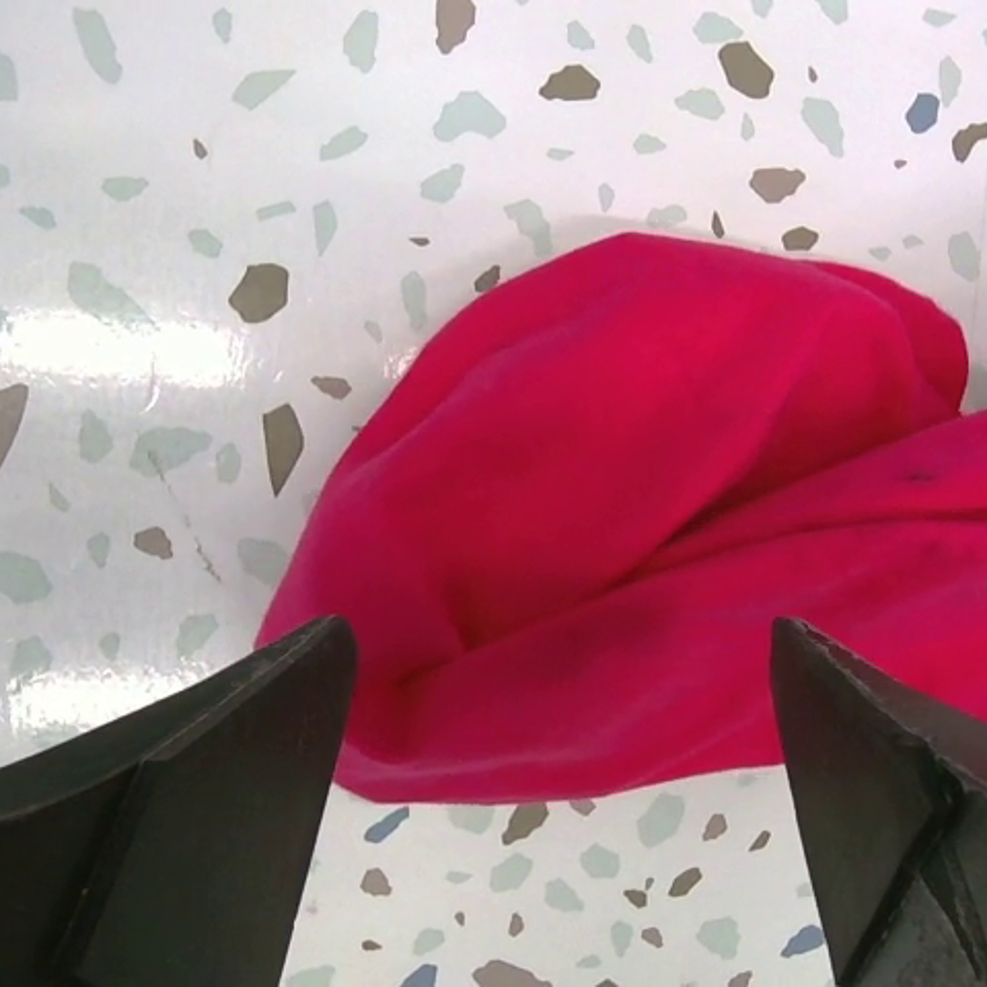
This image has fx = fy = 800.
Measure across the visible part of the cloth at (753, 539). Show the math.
Actual size: about 16.4 cm
Endpoints: (753, 253), (753, 763)
Size in pixels = 763 - 253 = 510 px
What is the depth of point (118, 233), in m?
0.221
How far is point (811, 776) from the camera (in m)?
0.120
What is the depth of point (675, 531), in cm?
23.1
